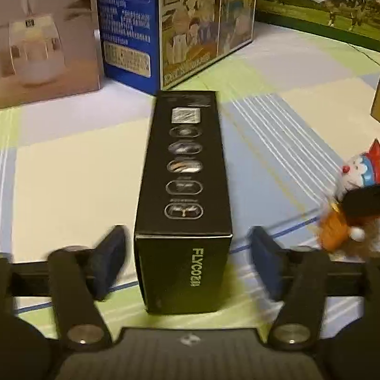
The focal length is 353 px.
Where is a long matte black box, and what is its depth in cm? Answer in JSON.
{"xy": [182, 188], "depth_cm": 15.9}
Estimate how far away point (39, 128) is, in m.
0.34
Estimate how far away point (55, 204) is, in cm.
26.1
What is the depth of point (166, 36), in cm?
35.5
